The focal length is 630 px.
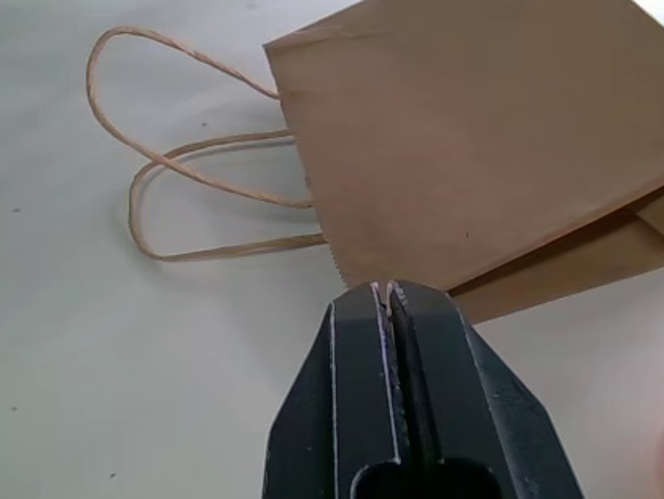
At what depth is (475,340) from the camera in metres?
0.076

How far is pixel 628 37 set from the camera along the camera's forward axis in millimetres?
235

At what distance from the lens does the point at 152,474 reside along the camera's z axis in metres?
0.210

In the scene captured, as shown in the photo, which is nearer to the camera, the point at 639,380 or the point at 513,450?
the point at 513,450

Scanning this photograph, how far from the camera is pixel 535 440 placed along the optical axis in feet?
0.211

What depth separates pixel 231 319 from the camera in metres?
0.250

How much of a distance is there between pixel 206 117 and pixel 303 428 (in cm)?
29.6

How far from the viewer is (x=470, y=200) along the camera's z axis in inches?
9.25

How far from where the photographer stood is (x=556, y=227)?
21.3cm

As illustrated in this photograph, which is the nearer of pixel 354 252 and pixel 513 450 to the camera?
pixel 513 450

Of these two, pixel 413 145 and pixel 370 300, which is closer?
pixel 370 300

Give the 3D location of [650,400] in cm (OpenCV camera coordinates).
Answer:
(10.8, 5.1, 21.0)

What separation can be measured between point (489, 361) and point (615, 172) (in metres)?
0.165

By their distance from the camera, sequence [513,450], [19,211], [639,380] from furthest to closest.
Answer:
[19,211] > [639,380] > [513,450]

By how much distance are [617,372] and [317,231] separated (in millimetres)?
132

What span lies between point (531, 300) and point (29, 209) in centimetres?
23.9

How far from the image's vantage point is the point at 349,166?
267mm

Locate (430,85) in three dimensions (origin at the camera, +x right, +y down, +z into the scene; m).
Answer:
(0.044, -0.073, 0.281)

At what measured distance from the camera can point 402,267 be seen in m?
0.228

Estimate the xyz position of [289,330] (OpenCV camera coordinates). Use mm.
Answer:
(-16, 32, 243)

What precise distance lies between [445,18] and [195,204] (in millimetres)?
149

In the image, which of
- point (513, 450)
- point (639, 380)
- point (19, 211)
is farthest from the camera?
point (19, 211)
